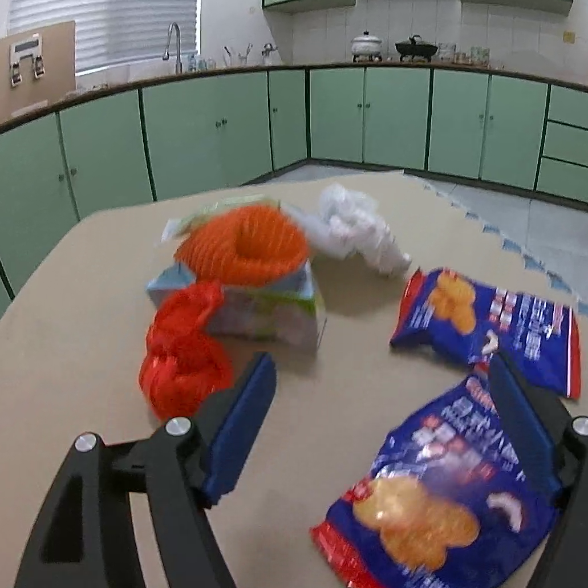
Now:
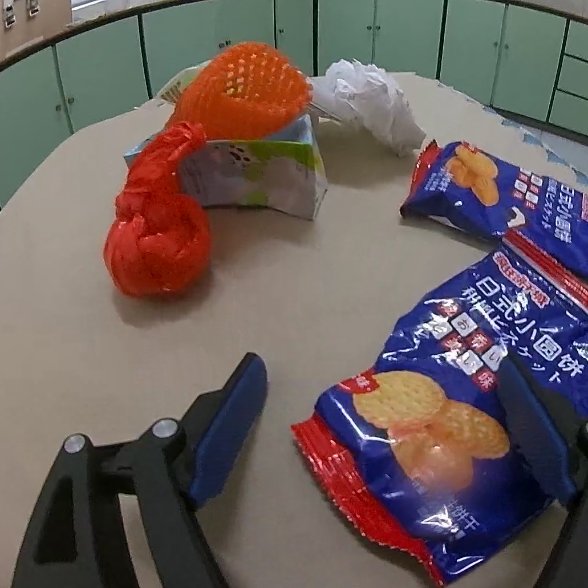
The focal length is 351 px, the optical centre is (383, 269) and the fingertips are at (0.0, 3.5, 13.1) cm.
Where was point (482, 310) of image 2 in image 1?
[458, 424]
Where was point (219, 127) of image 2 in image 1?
[235, 281]
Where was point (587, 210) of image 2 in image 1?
[557, 322]
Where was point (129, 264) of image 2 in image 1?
[166, 397]
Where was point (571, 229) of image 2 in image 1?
[541, 344]
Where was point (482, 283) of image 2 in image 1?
[458, 403]
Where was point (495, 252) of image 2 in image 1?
[469, 378]
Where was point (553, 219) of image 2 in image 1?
[524, 337]
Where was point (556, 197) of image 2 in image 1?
[528, 313]
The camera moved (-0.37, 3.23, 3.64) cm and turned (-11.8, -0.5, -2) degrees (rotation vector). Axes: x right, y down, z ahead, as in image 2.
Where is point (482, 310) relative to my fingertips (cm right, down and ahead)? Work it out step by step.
In image 1: (458, 424)
Lens distortion: too large to triangulate
Estimated depth ≈ 12.9 cm
Right of the camera = (x − centre x) × depth ÷ focal length = (482 − 383) × 12.9 ÷ 351 = 3.6 cm
Down from the camera = (y − centre y) × depth ÷ focal length = (310 − 269) × 12.9 ÷ 351 = 1.5 cm
Offset = (right, down, depth) − fingertips = (3.6, 1.5, 12.9) − (0.0, 3.5, 13.1) = (3.6, -2.0, -0.2) cm
If I closed now, would that point be between the fingertips? no
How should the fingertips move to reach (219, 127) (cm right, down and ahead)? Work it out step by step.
In image 1: (235, 281)
Lens distortion: too large to triangulate
Estimated depth ≈ 14.4 cm
Right of the camera ≈ -7.8 cm
Down from the camera ≈ -6.8 cm
Offset = (right, down, depth) − fingertips = (-7.8, -6.8, 14.4) − (0.0, 3.5, 13.1) = (-7.8, -10.3, 1.3) cm
If I closed now, would that point be between the fingertips? no
